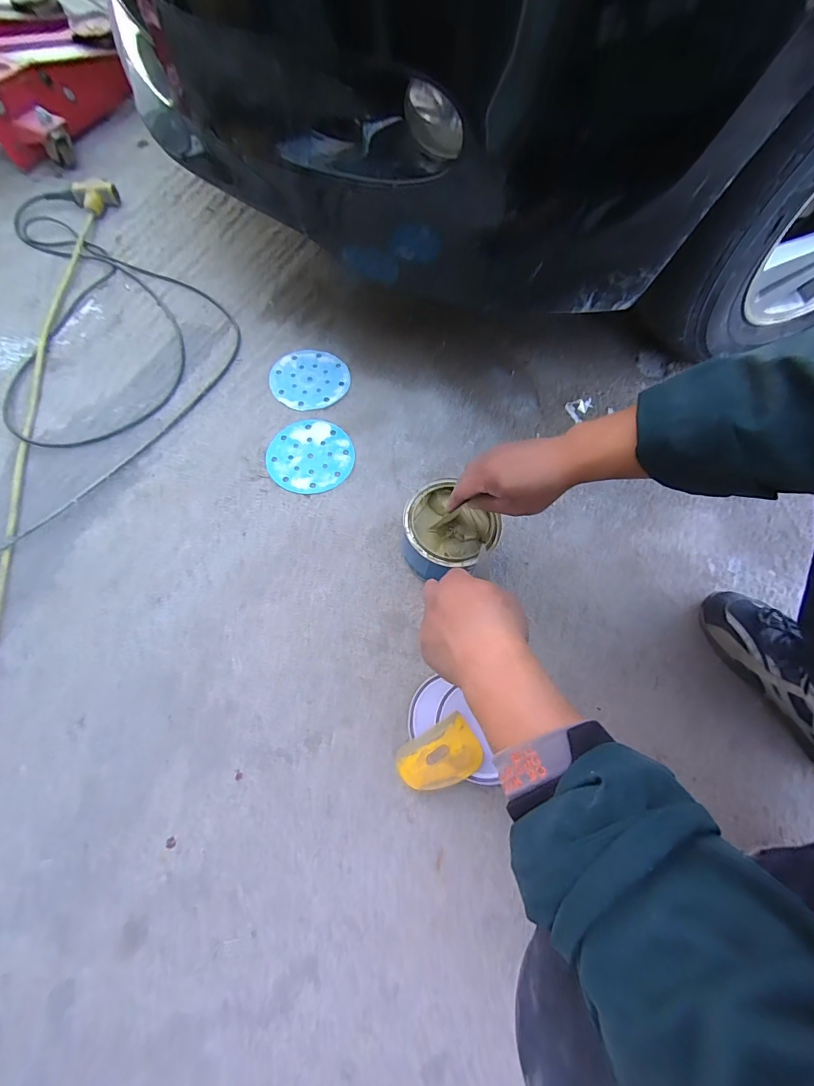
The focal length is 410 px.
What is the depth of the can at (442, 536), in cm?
60.3
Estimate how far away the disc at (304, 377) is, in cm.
76.1
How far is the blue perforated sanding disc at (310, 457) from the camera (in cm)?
69.6
